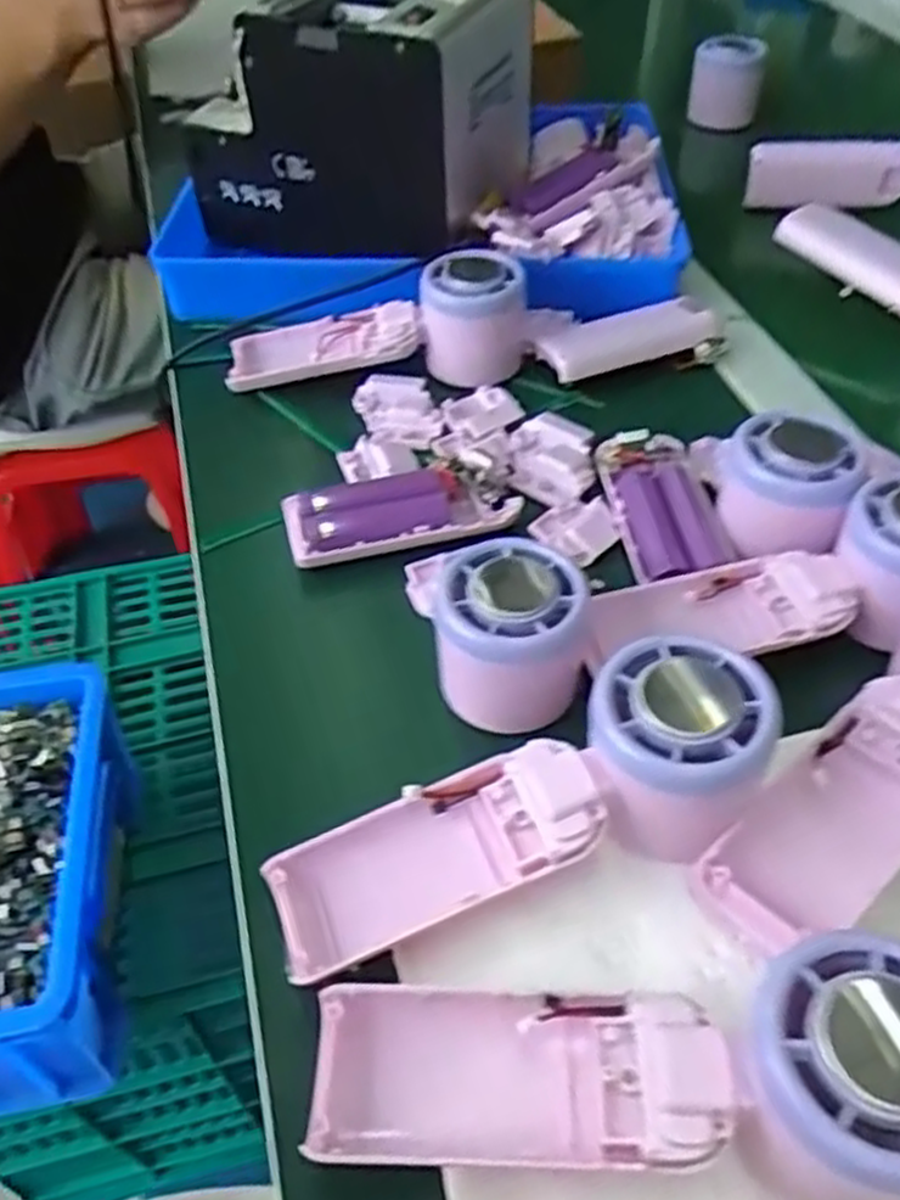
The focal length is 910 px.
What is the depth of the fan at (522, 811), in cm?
29.3
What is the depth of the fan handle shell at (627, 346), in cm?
51.3
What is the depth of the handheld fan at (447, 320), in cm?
49.6
